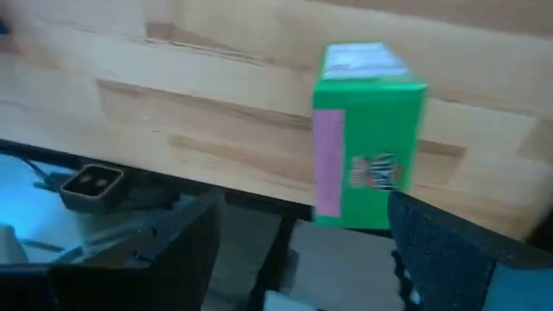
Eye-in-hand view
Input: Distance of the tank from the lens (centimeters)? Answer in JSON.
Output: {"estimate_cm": null}
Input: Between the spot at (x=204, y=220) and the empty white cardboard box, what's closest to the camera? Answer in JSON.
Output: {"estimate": null}
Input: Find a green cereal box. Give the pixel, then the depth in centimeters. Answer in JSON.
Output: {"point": [367, 138], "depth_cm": 11.0}
